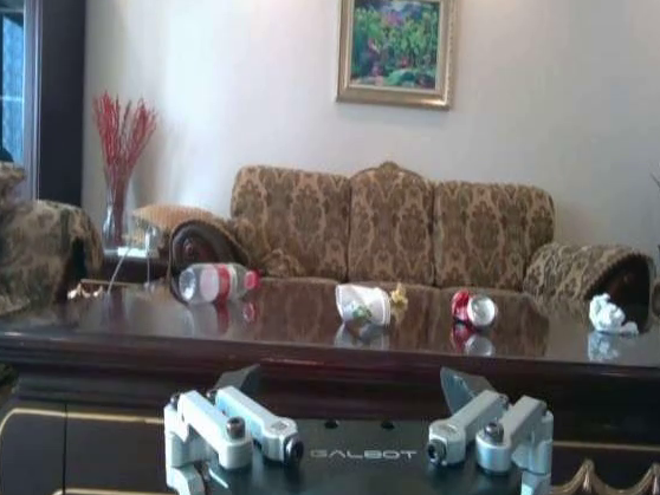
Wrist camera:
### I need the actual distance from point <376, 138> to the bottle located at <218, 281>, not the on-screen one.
2064 millimeters

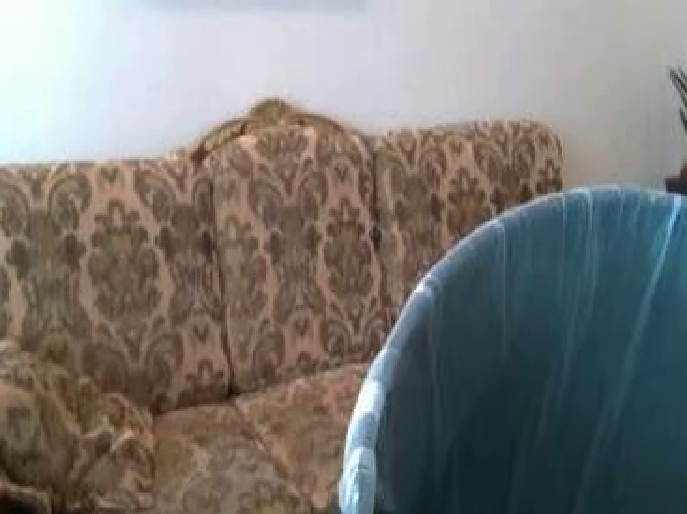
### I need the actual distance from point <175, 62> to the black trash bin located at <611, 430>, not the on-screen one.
1829 millimeters

